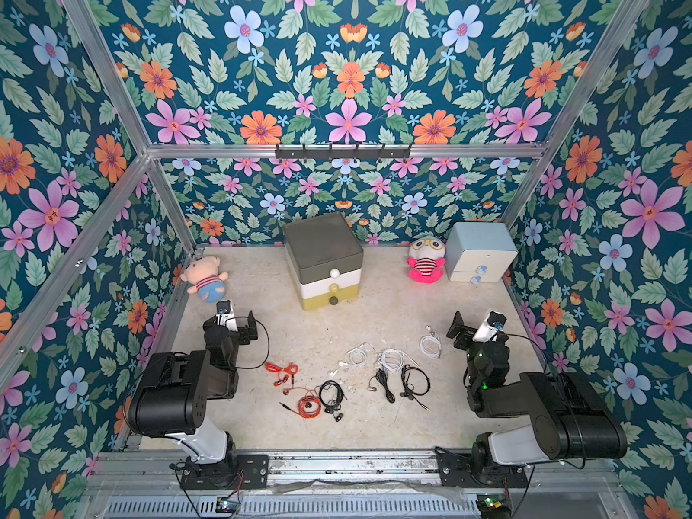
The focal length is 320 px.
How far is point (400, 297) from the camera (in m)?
1.089
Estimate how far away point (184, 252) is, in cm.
124.7
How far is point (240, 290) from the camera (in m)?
1.104
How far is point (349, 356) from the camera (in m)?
0.933
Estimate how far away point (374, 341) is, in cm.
97.7
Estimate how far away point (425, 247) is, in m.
1.123
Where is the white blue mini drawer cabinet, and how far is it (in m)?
(468, 253), 1.005 m
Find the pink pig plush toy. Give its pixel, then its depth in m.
(202, 271), 1.059 m
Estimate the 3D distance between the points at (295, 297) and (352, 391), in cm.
35.9
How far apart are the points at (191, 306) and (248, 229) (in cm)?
35.2
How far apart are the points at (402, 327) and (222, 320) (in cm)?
54.5
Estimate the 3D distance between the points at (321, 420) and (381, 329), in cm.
32.7
